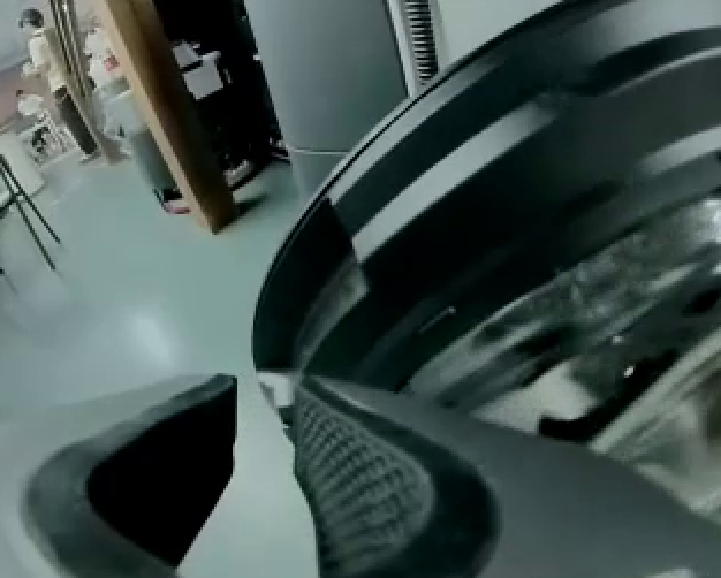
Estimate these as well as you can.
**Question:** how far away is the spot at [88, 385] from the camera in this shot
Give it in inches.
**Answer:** 35.6

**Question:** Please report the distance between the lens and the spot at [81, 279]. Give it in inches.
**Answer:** 50.5

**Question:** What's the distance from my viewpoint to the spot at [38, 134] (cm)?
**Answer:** 298.7

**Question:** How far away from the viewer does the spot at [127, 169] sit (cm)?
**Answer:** 214.0

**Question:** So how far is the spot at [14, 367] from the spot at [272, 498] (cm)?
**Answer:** 115.1

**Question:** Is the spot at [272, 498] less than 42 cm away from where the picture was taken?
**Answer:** nope

